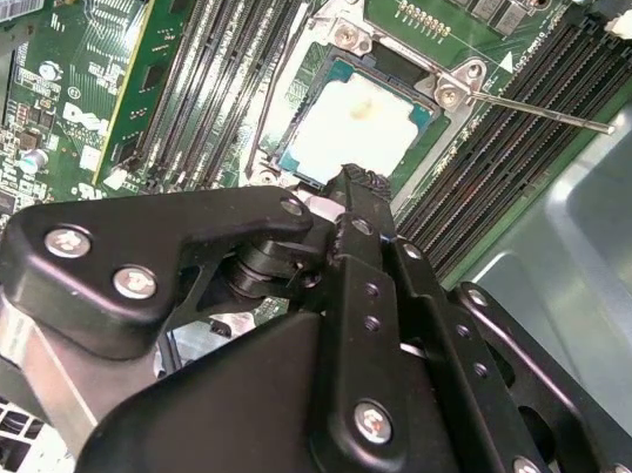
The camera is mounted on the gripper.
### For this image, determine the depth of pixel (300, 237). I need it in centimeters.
About 11.0 cm.

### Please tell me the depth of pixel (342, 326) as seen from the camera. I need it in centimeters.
About 7.8 cm.

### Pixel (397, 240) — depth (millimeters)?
About 129 mm.

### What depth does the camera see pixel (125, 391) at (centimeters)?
About 6.5 cm.

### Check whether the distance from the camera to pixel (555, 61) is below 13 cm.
Nope.

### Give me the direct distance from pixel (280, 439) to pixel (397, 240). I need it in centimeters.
About 7.7 cm.

